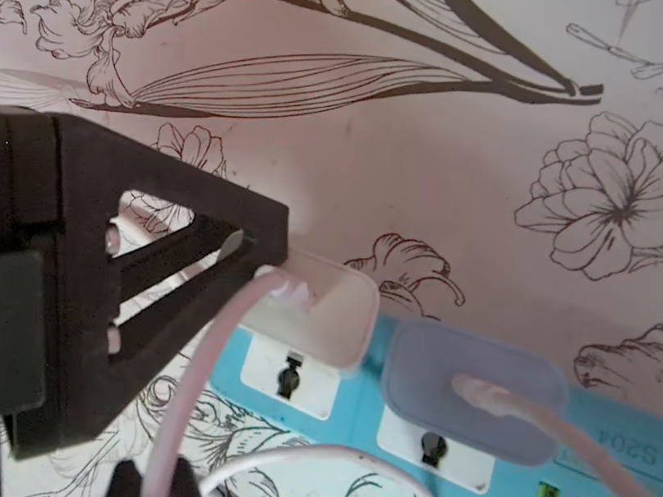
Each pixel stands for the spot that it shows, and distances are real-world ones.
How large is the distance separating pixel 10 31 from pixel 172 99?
12.6 centimetres

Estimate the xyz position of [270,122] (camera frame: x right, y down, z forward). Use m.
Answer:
(-0.030, -0.058, 0.274)

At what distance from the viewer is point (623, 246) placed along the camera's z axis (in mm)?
257

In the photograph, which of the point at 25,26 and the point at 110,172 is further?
the point at 25,26

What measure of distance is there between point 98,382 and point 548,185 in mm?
207

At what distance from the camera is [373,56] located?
0.281 metres

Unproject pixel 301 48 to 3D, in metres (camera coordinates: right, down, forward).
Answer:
(-0.015, -0.095, 0.284)

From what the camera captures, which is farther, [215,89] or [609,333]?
[215,89]

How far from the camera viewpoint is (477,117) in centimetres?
27.1

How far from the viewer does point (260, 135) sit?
10.73 inches

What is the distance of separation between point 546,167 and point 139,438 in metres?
0.201

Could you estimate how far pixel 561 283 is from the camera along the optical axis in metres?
0.254

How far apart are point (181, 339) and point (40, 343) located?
5.0 centimetres

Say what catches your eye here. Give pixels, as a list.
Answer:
- blue power strip (655, 479)

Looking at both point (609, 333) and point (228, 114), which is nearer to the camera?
point (609, 333)

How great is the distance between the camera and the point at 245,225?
5.76 inches

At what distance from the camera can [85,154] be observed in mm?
100

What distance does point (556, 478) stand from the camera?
0.689ft
